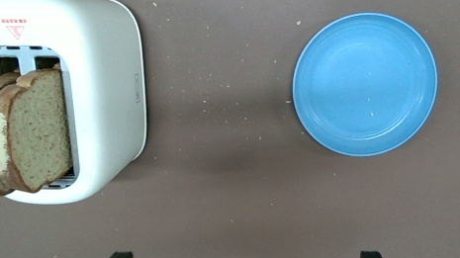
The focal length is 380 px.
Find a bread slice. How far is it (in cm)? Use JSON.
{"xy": [30, 145], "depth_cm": 34.8}
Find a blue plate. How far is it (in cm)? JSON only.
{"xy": [364, 76], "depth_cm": 53.8}
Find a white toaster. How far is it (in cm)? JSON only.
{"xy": [85, 32], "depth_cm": 38.2}
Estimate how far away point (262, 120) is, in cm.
55.9
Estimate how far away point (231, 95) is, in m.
0.549
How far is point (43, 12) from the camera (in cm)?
36.6
